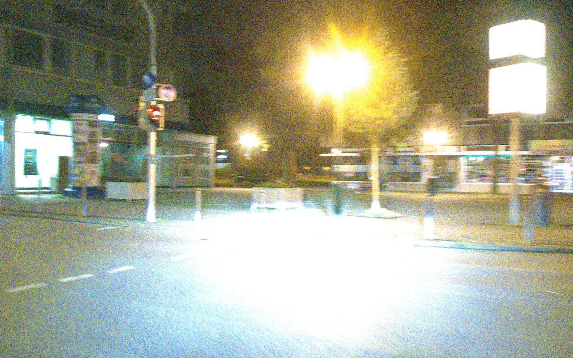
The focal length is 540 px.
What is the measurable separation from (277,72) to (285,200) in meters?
17.8

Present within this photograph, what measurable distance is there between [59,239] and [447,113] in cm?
2525

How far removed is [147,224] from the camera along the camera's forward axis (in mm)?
13359

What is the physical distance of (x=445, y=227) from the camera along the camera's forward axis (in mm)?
13249

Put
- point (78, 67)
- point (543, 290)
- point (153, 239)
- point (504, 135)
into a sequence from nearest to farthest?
point (543, 290), point (153, 239), point (78, 67), point (504, 135)

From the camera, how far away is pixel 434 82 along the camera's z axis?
123ft

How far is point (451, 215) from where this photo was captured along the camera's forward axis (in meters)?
17.0

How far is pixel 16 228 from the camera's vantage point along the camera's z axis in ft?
41.9

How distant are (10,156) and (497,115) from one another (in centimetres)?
2070

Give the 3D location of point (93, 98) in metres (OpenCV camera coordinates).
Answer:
(-8.11, -3.23, 22.79)

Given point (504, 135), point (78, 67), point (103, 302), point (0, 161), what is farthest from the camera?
point (504, 135)

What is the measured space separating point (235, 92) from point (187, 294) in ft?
94.5

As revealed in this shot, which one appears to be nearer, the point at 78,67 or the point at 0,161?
the point at 0,161

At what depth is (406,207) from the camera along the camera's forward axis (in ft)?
66.3

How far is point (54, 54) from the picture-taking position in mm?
30662

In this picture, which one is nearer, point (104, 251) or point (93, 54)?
point (104, 251)

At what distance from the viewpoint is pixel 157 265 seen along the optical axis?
8.47m

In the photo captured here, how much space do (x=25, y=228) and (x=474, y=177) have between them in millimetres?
31067

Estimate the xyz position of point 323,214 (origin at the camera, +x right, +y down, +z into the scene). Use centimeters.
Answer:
(115, 103, 1649)

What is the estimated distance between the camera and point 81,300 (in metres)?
6.19

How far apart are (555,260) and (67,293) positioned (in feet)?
25.7

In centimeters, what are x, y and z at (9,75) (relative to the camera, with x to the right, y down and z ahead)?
(-1177, -418, 2318)

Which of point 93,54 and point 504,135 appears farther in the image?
point 504,135
